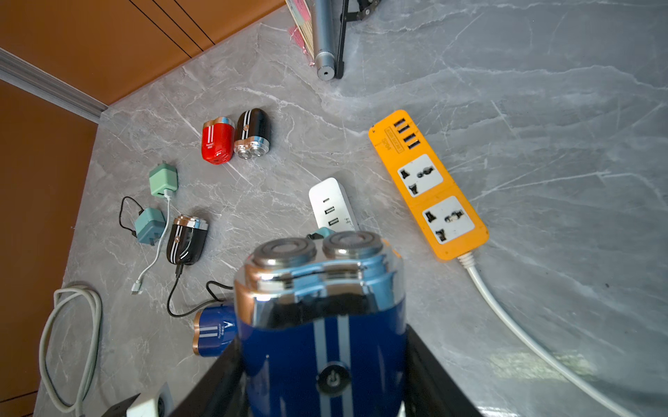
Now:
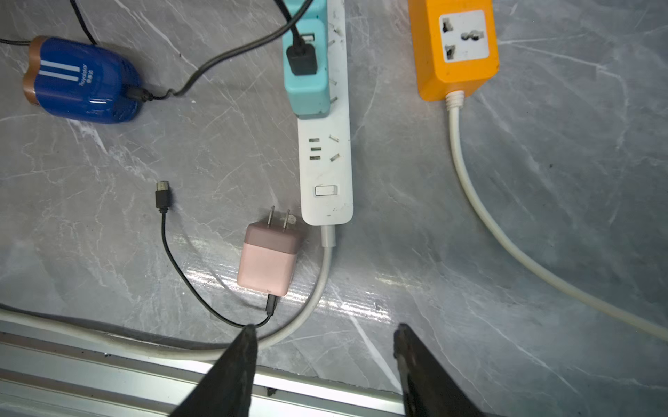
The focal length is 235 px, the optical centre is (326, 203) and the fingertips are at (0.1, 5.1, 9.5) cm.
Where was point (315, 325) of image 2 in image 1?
out of view
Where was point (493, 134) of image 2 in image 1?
[522, 272]
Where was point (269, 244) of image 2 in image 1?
out of view
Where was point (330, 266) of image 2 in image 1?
out of view
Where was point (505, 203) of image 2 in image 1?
[576, 340]
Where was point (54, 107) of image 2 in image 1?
[205, 353]
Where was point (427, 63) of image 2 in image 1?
[428, 243]
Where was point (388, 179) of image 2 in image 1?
[440, 343]
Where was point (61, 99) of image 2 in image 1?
[210, 348]
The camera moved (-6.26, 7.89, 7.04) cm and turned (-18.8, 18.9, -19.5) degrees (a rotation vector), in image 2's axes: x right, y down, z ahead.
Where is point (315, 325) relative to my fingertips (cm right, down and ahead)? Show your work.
Match in image 1: out of view, so can't triangulate
Estimated depth ≈ 20.4 cm
Right of the camera ≈ -0.9 cm
Down from the camera ≈ 9.9 cm
Offset = (right, down, depth) - fingertips = (-0.9, 9.9, 20.4) - (0.1, 5.1, 9.5) = (-1.0, 4.8, 10.9) cm
Would the fingertips close on that exact spot? no
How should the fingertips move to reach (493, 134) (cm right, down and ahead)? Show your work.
Match in image 1: (522, 272)
Lens distortion: small
Corrected for the turn = (522, 272) rotated by (18.8, -18.9, 19.5) degrees = (395, 225)
Shift in x = 395 - 493 = -98 px
Pixels from centre = 395 - 326 = 69 px
Depth = (focal length · move right - pixels from centre · move ahead) / shift = (235 · (-6.26) - 69 · 7.04) / (-98) = (-1471.1 - 485.76) / (-98) = -1956.86 / (-98) = 20.0 cm
Right of the camera ≈ 14.3 cm
Down from the camera ≈ -5.5 cm
Offset = (right, down, depth) - fingertips = (14.3, -5.5, 20.0) - (0.1, 5.1, 9.5) = (14.2, -10.6, 10.5) cm
Would the fingertips close on that exact spot? no
